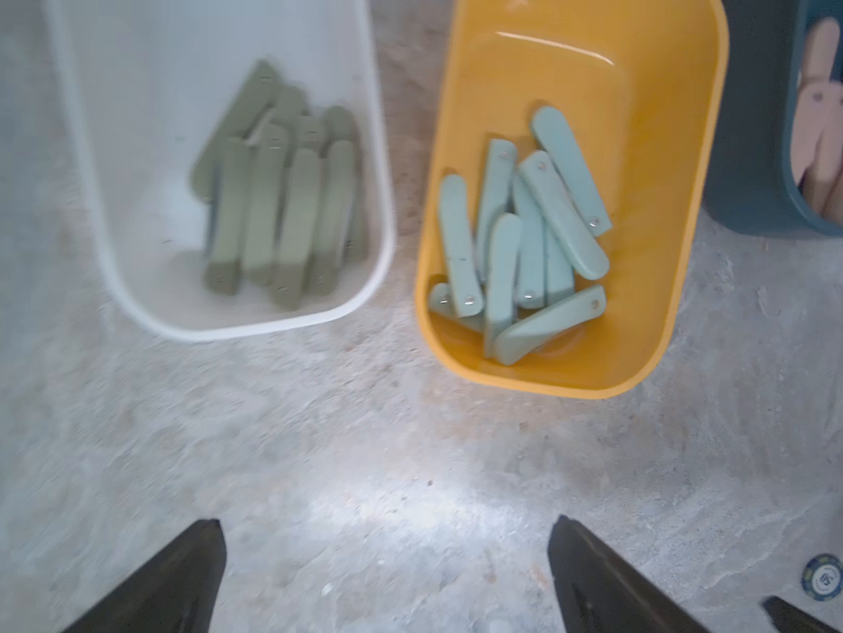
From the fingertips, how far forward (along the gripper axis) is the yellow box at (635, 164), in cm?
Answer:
roughly 21.4 cm
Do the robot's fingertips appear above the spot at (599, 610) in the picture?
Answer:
yes
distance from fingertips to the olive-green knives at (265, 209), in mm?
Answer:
roughly 208 mm
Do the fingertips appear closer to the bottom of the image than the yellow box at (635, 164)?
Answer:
yes
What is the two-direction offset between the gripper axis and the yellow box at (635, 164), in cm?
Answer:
right by 17.6 cm, up by 7.3 cm
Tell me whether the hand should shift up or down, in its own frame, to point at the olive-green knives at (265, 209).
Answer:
up
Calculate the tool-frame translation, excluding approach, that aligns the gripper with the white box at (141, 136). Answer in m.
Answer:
left by 0.165 m, up by 0.089 m
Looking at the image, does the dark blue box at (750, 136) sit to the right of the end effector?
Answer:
yes
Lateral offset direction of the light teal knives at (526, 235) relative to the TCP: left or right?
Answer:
right
